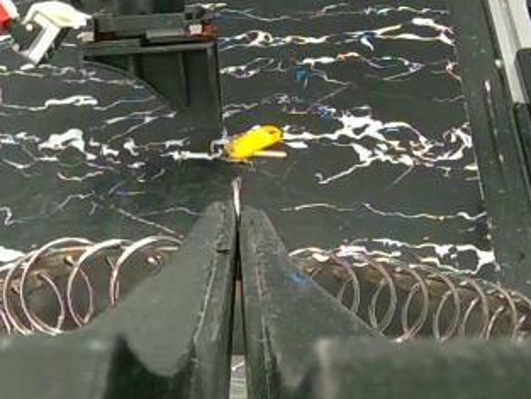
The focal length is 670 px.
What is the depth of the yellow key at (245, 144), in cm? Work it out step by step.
Physical size ≈ 5.2 cm
Endpoints: (227, 154), (280, 128)
Size in the image = √((280 − 227)² + (154 − 128)²) = 59 px
Distance = focal length × physical size ÷ size in the image = 670 × 5.2 ÷ 59 = 59.1 cm
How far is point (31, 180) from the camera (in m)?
0.560
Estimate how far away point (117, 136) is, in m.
0.588
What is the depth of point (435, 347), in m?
0.033
